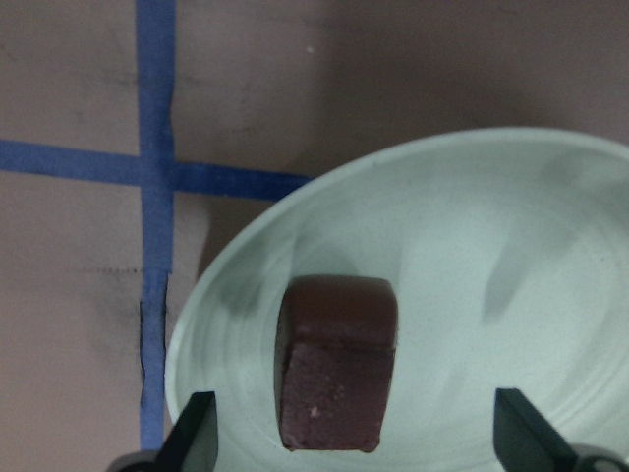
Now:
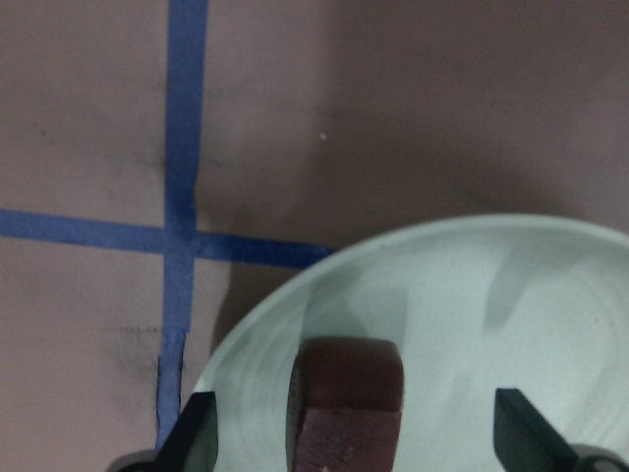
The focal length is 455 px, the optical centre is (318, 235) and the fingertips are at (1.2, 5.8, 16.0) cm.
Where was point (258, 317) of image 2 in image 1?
[239, 250]
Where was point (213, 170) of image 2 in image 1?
[191, 89]
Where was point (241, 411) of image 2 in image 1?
[229, 357]
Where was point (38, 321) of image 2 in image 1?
[9, 262]
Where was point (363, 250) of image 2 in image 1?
[353, 168]
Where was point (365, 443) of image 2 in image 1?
[357, 380]
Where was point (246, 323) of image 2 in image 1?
[225, 256]
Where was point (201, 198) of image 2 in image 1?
[179, 121]
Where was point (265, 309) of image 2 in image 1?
[246, 240]
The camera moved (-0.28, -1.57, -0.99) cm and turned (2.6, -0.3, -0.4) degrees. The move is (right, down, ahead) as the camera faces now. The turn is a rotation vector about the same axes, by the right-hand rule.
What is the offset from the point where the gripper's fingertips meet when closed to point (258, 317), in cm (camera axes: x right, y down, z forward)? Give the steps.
Same point in image 1: (239, 250)
Lens distortion: small
With the camera's turn undone = (239, 250) rotated by (-2.6, 0.3, 0.4) degrees = (241, 270)
Shift in y = 270 - 317 = -47 px
Pixels from centre = 270 - 235 = 35 px
Depth = (focal length × move down - pixels from centre × move ahead) / shift = (455 × (-1.57) - 35 × (-0.99)) / (-47) = (-714.35 - (-34.65)) / (-47) = -679.7 / (-47) = 14.5 cm
Right of the camera = (x - centre x) × depth / focal length = (258 - 318) × 14.5 / 455 = -1.9 cm
Down from the camera = (y - centre y) × depth / focal length = (317 - 235) × 14.5 / 455 = 2.6 cm
Offset = (right, down, depth) - fingertips = (-1.9, 2.6, 14.5) - (1.2, 5.8, 16.0) = (-3.1, -3.2, -1.5) cm
Between the fingers? no
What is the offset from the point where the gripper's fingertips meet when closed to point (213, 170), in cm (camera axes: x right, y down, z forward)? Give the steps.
Same point in image 1: (191, 89)
Lens distortion: small
With the camera's turn undone = (191, 89) rotated by (-2.6, 0.3, 0.4) degrees = (196, 111)
Shift in y = 111 - 170 = -59 px
Pixels from centre = 111 - 235 = -124 px
Depth = (focal length × move down - pixels from centre × move ahead) / shift = (455 × (-1.57) - (-124) × (-0.99)) / (-59) = (-714.35 - 122.76) / (-59) = -837.11 / (-59) = 14.2 cm
Right of the camera = (x - centre x) × depth / focal length = (213 - 318) × 14.2 / 455 = -3.3 cm
Down from the camera = (y - centre y) × depth / focal length = (170 - 235) × 14.2 / 455 = -2.0 cm
Offset = (right, down, depth) - fingertips = (-3.3, -2.0, 14.2) - (1.2, 5.8, 16.0) = (-4.5, -7.8, -1.8) cm
Between the fingers? no
